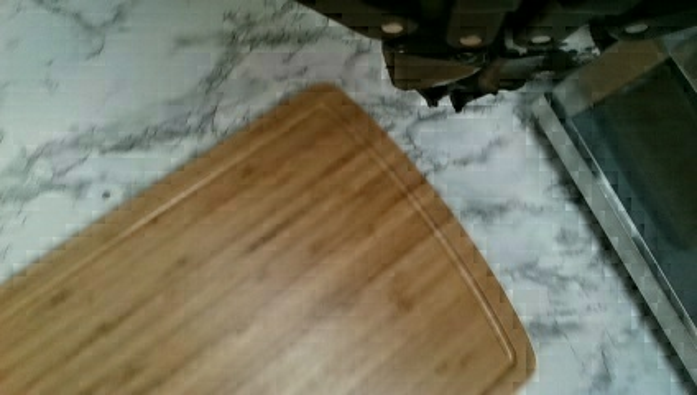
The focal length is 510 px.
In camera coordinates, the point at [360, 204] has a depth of 40.9 centimeters.
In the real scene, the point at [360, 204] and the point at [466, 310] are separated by 11.8 centimeters, point to point.
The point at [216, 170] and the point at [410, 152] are 16.5 centimeters apart.
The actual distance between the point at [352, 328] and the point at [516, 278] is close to 15.0 centimeters.
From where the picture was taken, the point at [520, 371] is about 40.1 centimeters away.
